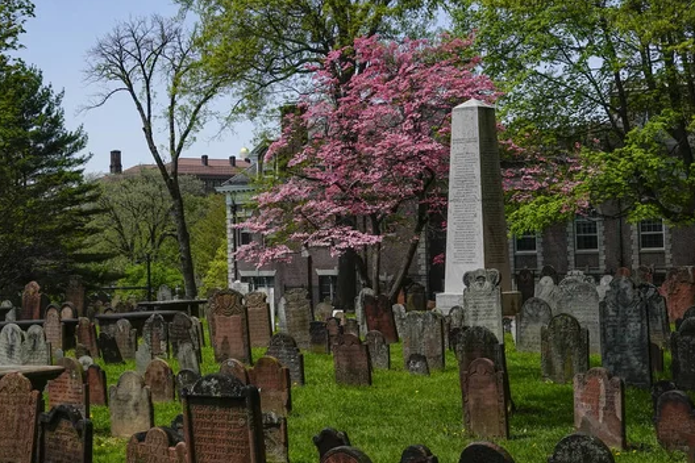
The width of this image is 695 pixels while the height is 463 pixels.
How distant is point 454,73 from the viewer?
28.6 metres

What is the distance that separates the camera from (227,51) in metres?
32.4

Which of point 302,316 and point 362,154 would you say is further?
point 362,154

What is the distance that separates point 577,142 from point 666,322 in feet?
50.0

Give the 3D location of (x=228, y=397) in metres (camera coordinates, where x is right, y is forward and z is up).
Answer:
(-0.88, 7.95, -1.23)

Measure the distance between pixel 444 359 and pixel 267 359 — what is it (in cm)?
436

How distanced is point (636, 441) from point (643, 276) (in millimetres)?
21793

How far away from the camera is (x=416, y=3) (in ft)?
109

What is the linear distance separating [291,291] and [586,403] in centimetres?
1017

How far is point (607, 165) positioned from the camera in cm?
2870

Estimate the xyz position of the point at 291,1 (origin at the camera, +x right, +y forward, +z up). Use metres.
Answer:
(-1.63, 31.09, 6.69)

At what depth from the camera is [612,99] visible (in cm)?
3214

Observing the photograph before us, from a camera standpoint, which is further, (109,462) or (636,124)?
(636,124)

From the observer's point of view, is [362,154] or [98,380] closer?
[98,380]

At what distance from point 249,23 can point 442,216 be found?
8490mm

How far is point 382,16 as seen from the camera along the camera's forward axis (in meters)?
31.8

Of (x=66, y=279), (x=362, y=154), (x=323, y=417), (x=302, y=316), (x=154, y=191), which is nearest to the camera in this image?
(x=323, y=417)

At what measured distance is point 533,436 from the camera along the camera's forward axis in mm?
10949

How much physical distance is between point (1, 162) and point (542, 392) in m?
31.7

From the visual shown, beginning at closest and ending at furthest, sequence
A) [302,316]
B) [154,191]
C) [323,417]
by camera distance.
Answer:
[323,417] → [302,316] → [154,191]

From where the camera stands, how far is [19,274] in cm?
3100

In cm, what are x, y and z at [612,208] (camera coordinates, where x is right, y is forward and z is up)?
(1105, 4435, 96)

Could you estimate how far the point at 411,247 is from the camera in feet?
91.1
